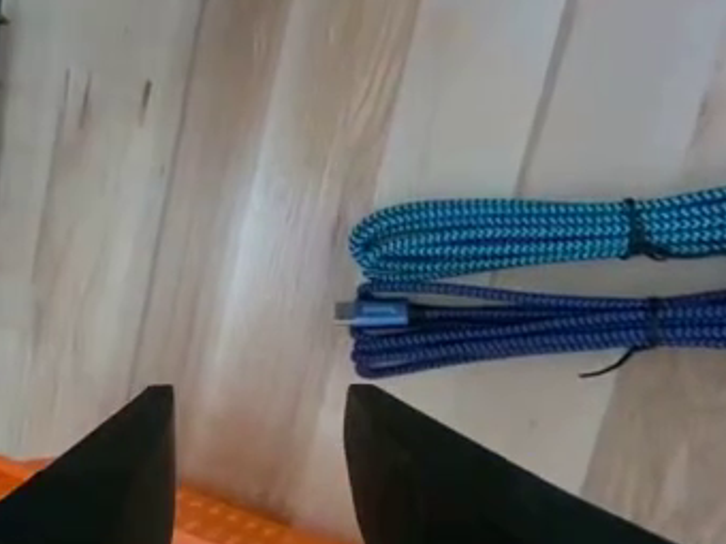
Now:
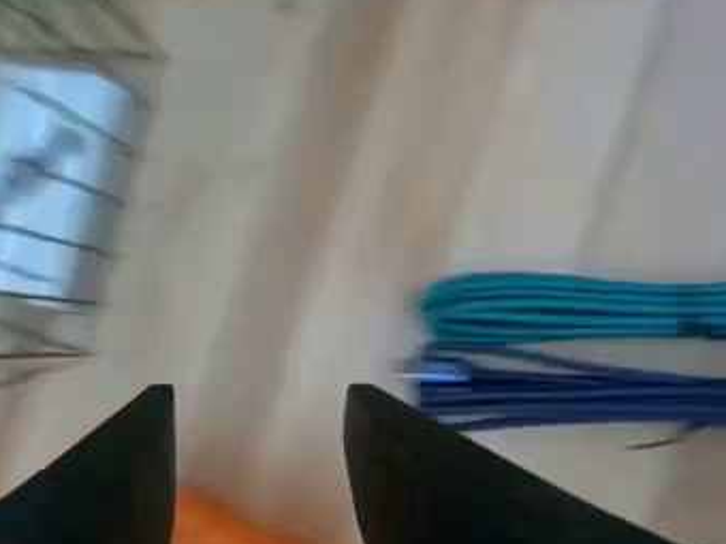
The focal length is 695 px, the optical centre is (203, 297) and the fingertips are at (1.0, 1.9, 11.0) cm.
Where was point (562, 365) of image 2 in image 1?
[506, 298]
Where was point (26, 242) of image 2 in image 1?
out of view
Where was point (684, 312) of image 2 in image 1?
[632, 231]
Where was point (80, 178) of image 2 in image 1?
out of view
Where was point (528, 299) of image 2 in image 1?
[468, 229]
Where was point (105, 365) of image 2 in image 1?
[3, 337]
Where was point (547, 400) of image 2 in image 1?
[494, 337]
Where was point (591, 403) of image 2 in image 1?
[539, 337]
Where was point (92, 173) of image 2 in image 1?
out of view
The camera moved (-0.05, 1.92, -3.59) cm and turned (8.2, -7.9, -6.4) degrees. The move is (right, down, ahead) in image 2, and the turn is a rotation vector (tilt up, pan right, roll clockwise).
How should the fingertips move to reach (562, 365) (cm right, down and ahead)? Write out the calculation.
Match in image 1: (506, 298)
Lens distortion: small
Without the rotation = (506, 298) rotated by (-8.2, 7.9, 6.4) degrees = (626, 445)
Parallax in y = 445 − 365 = 80 px
Pixels from centre = 445 − 297 = 148 px
Depth = (focal length × move down − pixels from centre × move ahead) / parallax = (695 × 1.92 − 148 × (-3.59)) / 80 = (1334.4 − (-531.32)) / 80 = 1865.72 / 80 = 23.3 cm
Right of the camera = (x − centre x) × depth / focal length = (562 − 203) × 23.3 / 695 = 12.0 cm
Down from the camera = (y − centre y) × depth / focal length = (365 − 297) × 23.3 / 695 = 2.3 cm
Offset = (right, down, depth) − fingertips = (12.0, 2.3, 23.3) − (1.0, 1.9, 11.0) = (11.0, 0.4, 12.3) cm
Would the fingertips close on that exact spot? no
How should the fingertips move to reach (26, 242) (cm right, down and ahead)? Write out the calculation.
Match in image 1: out of view, so can't triangulate
Depth ≈ 35.0 cm
Right of the camera = (x − centre x) × depth / focal length = (26 − 203) × 35.0 / 695 = -8.9 cm
Down from the camera = (y − centre y) × depth / focal length = (242 − 297) × 35.0 / 695 = -2.8 cm
Offset = (right, down, depth) − fingertips = (-8.9, -2.8, 35.0) − (1.0, 1.9, 11.0) = (-9.9, -4.7, 24.0) cm
Would the fingertips close on that exact spot? no
